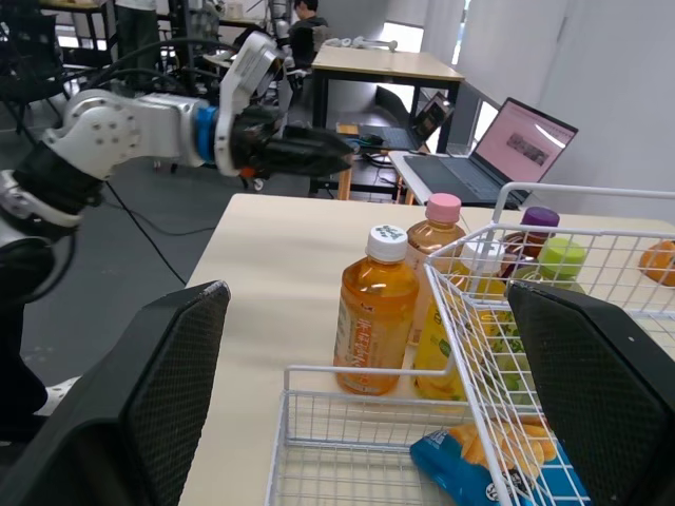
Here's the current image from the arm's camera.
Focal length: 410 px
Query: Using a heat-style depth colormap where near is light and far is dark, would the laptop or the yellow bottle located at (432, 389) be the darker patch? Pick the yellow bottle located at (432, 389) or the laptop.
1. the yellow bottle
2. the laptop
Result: 2. the laptop
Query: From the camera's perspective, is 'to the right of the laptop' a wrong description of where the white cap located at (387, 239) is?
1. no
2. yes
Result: 2. yes
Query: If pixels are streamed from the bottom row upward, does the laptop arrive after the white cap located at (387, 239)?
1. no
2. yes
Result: 2. yes
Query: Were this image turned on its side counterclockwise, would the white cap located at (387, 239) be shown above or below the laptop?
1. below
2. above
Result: 1. below
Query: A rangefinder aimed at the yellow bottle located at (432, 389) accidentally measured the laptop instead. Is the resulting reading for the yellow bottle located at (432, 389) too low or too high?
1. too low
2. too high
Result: 2. too high
